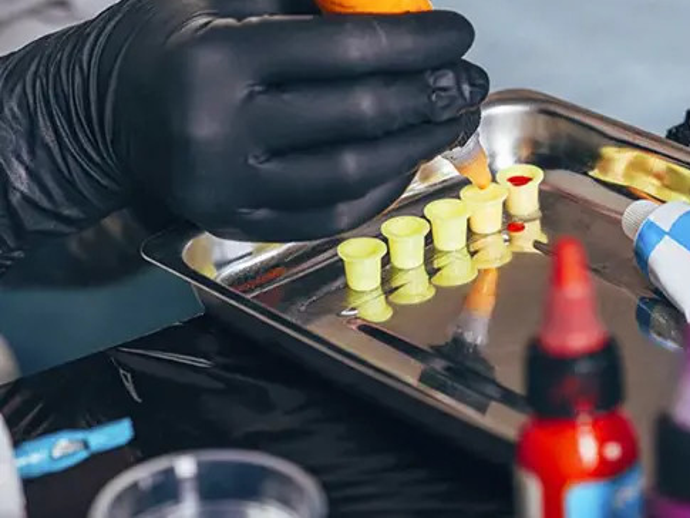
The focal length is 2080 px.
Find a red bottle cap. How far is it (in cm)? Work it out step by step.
Pixel: (571, 306)
Edge pixels: (568, 238), (572, 357)
Apparent size = sqrt((572 - 568)^2 + (357 - 238)^2) = 119 px
Actual size: about 3.0 cm
Distance = focal length * actual size / apparent size = 2080 * 3.0 / 119 = 52.4 cm
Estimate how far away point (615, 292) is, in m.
0.731
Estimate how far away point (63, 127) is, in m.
0.812
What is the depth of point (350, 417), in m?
0.682
